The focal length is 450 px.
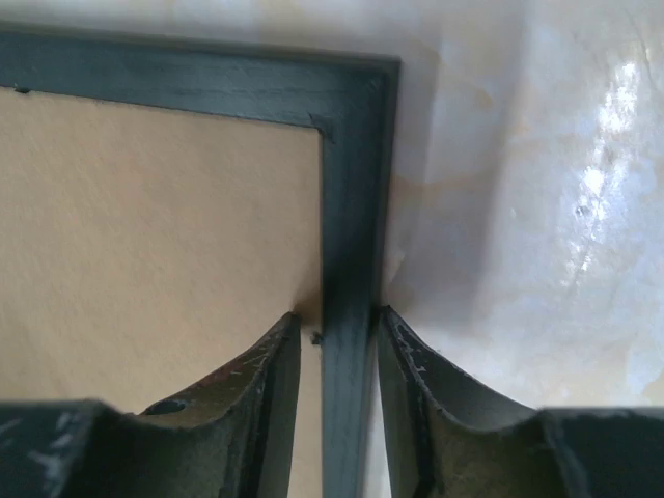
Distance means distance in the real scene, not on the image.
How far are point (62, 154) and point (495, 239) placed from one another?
140 mm

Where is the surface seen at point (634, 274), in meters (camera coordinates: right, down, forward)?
(0.080, 0.007, 0.115)

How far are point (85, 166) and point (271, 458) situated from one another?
4.69 inches

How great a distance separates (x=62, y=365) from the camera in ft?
0.722

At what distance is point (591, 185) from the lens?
10.7cm

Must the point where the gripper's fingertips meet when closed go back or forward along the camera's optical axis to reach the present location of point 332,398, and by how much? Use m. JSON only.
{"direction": "forward", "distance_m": 0.026}

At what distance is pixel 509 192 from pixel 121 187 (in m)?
0.121

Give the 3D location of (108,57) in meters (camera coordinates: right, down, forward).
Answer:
(-0.061, -0.052, 0.124)

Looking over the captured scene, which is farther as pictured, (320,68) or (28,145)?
(28,145)

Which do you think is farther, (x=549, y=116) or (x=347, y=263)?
(x=347, y=263)

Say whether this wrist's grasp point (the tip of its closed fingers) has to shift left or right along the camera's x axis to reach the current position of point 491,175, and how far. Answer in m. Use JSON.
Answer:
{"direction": "right", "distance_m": 0.038}

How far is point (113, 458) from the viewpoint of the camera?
3.4 cm

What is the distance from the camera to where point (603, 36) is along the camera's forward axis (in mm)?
90

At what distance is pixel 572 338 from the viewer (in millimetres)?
131

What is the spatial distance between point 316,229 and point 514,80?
0.220ft

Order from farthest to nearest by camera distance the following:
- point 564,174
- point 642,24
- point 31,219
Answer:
point 31,219 → point 564,174 → point 642,24

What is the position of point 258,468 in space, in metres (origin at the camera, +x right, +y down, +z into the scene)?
(-0.011, 0.034, 0.069)

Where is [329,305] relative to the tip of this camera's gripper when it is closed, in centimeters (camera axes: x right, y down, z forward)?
(-0.3, -0.3, 0.1)

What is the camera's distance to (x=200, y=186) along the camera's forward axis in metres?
0.141

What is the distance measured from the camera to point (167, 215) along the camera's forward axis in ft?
0.497

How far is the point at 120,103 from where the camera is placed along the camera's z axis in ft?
0.439

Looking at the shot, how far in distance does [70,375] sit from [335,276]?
0.161m

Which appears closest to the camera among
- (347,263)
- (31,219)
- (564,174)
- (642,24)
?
(642,24)

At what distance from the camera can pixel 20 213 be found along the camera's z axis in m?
0.173

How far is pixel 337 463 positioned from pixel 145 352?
0.097 meters

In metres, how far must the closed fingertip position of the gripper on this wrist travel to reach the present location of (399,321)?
0.029

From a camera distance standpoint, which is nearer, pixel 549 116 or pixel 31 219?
pixel 549 116
